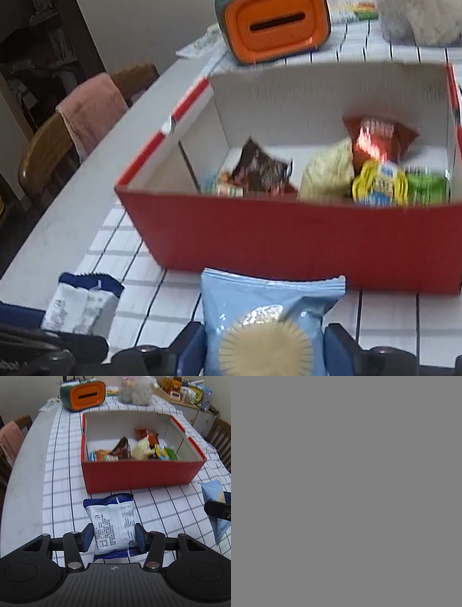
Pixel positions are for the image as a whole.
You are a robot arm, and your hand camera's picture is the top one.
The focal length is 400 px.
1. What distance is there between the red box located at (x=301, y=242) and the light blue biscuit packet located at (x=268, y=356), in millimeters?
approx 174 millimeters
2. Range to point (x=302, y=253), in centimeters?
29.9 centimeters or so.
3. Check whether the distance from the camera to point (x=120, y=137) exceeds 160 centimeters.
no
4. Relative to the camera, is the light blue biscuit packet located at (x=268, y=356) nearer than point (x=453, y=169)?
yes
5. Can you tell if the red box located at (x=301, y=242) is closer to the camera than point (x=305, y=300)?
no
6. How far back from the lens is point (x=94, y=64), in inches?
Around 110.7 inches.
